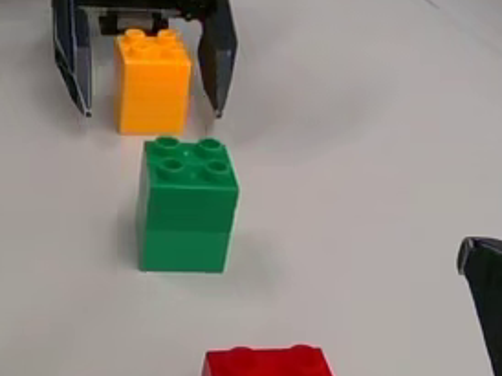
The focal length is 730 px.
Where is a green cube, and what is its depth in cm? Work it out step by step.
Pixel: (189, 189)
Edges: (185, 269), (189, 143)
Apparent size = sqrt((189 - 185)^2 + (269 - 143)^2) = 126 px
True size: about 4.6 cm
Distance = focal length * true size / apparent size = 730 * 4.6 / 126 = 26.7 cm
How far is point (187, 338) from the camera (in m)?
0.241
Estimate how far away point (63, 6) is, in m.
0.341
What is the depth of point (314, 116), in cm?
37.8
